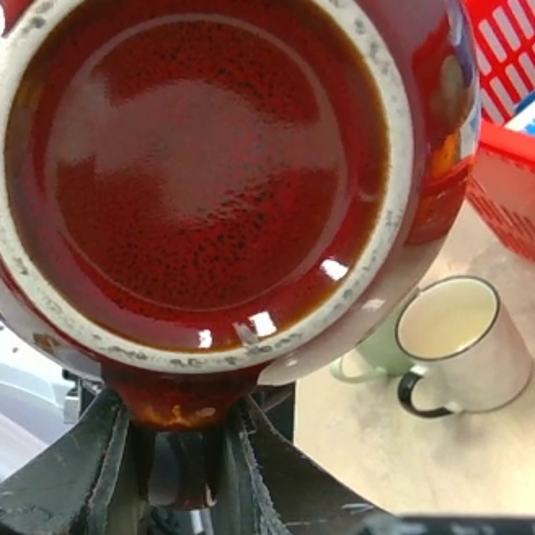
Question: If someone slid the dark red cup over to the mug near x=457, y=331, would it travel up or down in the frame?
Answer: down

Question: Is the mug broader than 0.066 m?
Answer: yes

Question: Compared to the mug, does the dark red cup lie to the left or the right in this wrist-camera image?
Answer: left

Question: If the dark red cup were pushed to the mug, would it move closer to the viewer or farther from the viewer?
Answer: farther

